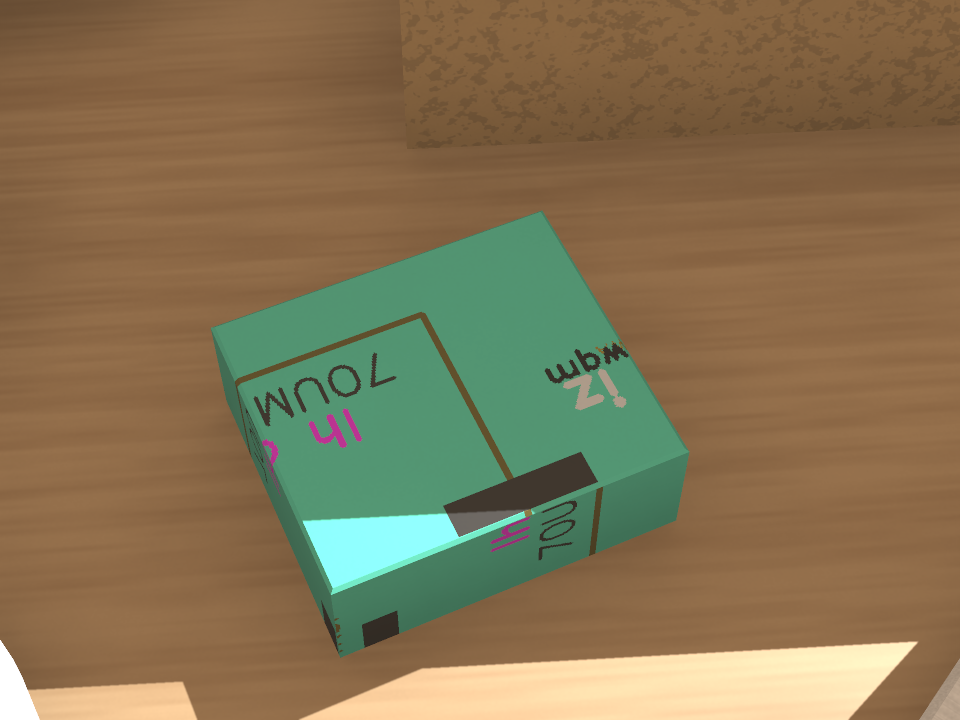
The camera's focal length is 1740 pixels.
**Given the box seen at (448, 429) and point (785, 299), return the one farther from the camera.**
Looks like point (785, 299).

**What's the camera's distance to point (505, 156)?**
Somewhere near 431 mm.

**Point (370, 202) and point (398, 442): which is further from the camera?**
It's point (370, 202).

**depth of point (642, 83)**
It's about 418 mm away.

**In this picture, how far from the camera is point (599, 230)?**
418 mm, roughly.

